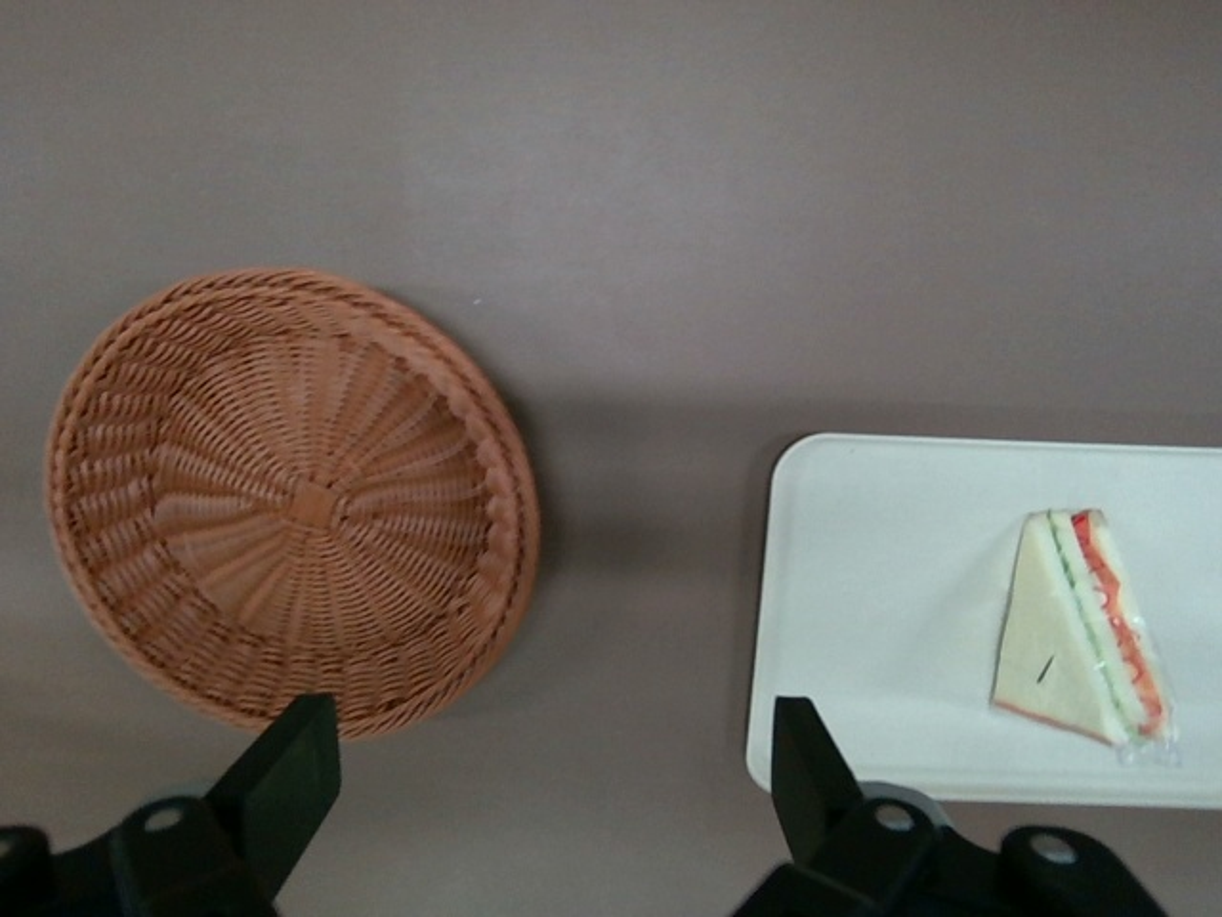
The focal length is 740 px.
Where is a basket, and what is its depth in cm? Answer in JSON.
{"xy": [287, 497], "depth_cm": 47.7}
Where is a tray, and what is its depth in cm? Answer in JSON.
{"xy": [858, 610], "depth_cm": 50.5}
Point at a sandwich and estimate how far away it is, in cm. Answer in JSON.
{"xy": [1085, 629], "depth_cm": 44.5}
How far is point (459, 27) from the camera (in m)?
0.422
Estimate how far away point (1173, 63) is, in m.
0.426
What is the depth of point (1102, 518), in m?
0.486
